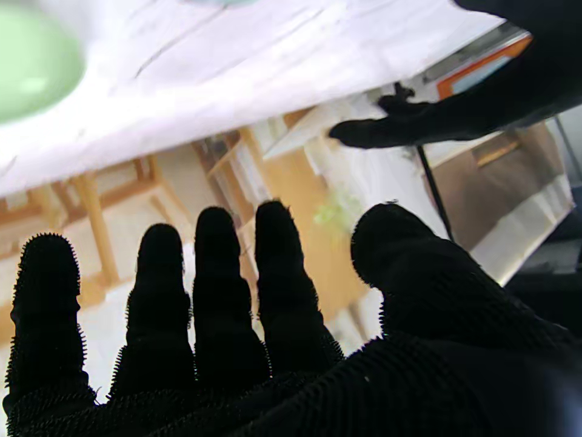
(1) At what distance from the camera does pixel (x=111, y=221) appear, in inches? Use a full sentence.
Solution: Pixel (x=111, y=221) appears at a camera distance of 18.0 inches.
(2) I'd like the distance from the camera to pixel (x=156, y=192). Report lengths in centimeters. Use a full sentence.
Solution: The estimated depth of pixel (x=156, y=192) from the camera is 49.0 centimeters.
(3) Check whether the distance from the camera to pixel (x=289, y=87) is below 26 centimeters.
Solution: No
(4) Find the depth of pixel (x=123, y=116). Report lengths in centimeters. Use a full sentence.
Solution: In this image, the depth of pixel (x=123, y=116) is roughly 28.4 centimeters.
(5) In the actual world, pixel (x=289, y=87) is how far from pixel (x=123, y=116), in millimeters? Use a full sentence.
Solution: The distance from pixel (x=289, y=87) to pixel (x=123, y=116) is 218 millimeters.
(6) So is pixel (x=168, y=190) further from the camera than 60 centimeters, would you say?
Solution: No
